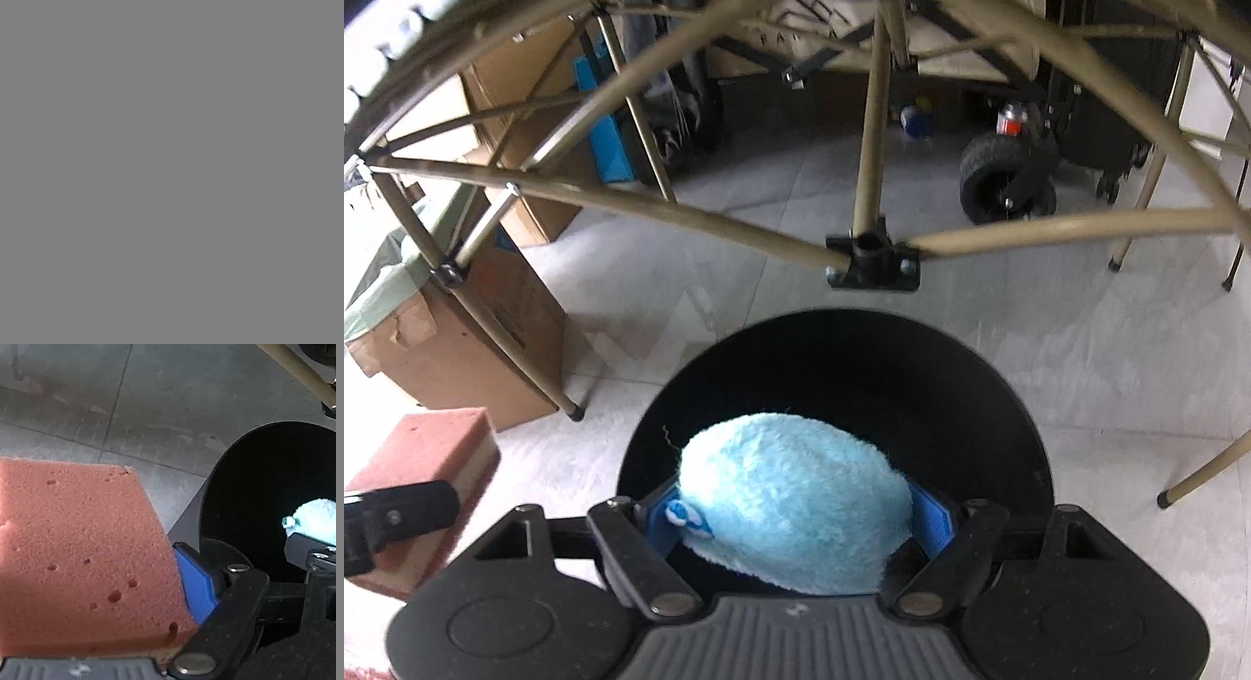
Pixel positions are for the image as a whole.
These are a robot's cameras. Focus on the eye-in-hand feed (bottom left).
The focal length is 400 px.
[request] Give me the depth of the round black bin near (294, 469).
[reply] about 38.6 cm
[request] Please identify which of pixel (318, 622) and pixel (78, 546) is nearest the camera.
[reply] pixel (318, 622)
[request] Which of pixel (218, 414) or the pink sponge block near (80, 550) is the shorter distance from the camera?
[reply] the pink sponge block near (80, 550)
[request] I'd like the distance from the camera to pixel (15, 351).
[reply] about 60.7 cm
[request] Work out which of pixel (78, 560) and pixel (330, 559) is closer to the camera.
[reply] pixel (78, 560)
